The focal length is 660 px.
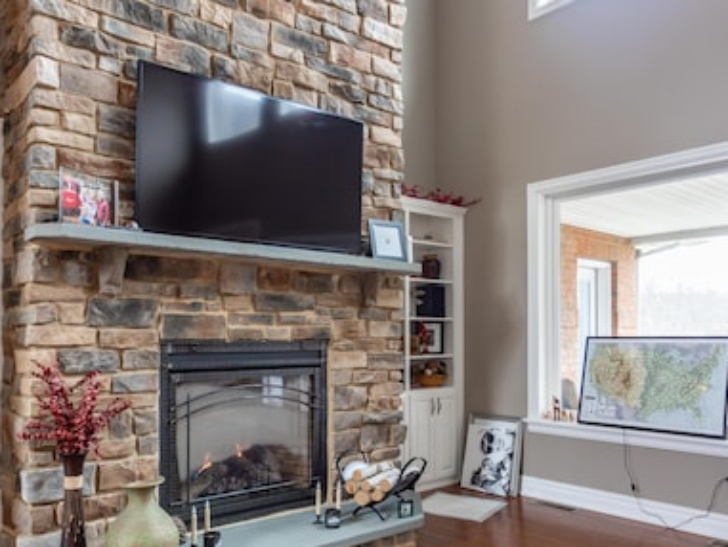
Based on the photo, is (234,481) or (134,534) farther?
(234,481)

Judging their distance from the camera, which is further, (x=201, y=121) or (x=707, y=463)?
(x=707, y=463)

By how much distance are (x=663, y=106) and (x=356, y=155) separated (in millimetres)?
2043

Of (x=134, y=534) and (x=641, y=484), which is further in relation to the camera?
(x=641, y=484)

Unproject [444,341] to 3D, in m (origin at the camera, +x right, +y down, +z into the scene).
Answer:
(0.63, 0.54, 5.28)

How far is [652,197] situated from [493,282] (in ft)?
4.40

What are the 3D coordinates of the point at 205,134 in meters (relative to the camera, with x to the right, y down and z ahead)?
(-0.73, -0.63, 3.04)

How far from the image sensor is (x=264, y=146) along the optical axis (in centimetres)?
328

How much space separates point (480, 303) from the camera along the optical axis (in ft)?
17.2

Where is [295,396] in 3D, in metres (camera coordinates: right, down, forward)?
(-0.37, 0.66, 3.47)

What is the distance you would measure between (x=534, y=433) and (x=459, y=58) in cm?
300

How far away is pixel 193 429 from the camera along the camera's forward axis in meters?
3.09

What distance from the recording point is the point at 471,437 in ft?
16.7

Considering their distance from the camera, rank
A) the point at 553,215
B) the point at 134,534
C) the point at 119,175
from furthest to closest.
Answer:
the point at 553,215 > the point at 119,175 > the point at 134,534

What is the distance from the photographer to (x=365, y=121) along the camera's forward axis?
12.9 feet

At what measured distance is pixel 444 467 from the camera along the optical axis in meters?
5.05

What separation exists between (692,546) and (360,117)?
3.04 metres

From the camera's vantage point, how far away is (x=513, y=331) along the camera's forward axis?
500 cm

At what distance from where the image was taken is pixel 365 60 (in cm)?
395

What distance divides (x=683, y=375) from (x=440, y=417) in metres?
1.68

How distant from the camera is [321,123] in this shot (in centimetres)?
354

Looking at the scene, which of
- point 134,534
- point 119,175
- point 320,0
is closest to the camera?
point 134,534

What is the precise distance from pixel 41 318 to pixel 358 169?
1826 mm
